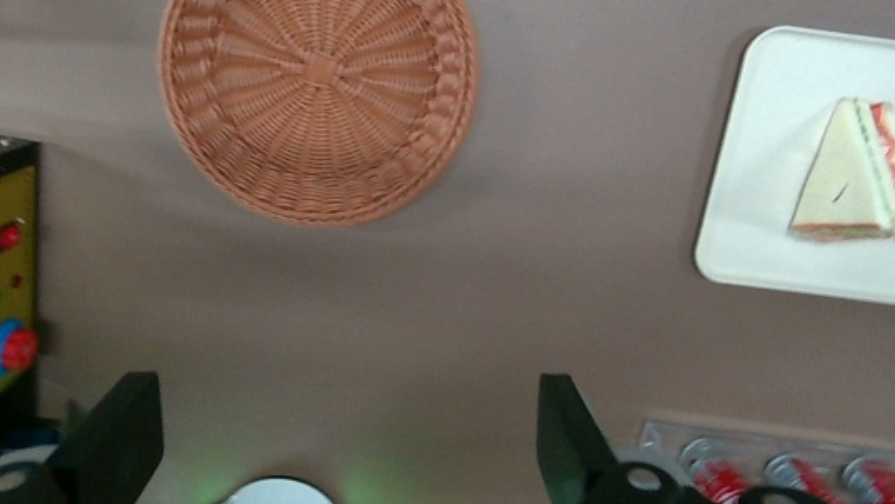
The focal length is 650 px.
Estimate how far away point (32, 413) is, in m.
0.744
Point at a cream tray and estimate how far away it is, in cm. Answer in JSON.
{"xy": [774, 152], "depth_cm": 65.1}
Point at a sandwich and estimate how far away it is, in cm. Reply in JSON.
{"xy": [857, 177], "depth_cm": 60.8}
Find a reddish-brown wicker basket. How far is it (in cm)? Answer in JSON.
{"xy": [319, 64], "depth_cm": 63.1}
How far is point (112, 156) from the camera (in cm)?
67.2
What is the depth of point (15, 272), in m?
0.656
